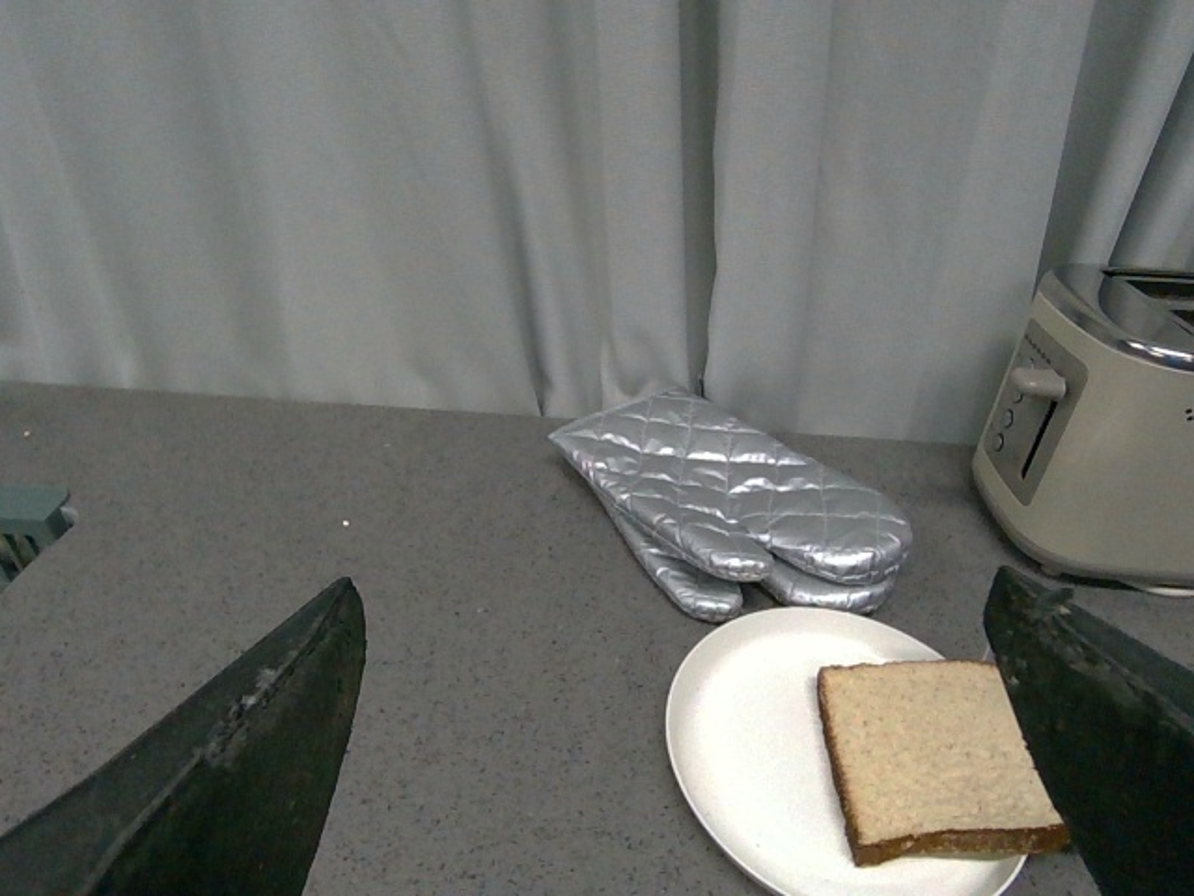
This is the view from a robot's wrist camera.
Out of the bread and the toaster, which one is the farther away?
the toaster
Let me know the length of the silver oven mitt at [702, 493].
27.5 centimetres
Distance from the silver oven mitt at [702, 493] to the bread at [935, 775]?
24.3 centimetres
